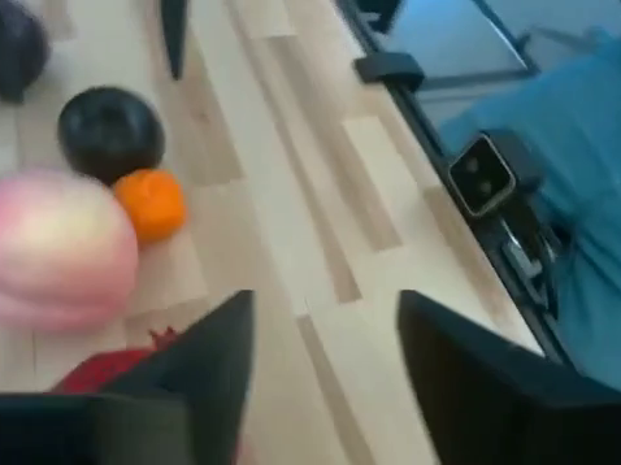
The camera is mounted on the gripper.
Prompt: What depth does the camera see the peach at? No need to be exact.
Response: Approximately 171mm.

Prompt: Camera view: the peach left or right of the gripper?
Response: Left.

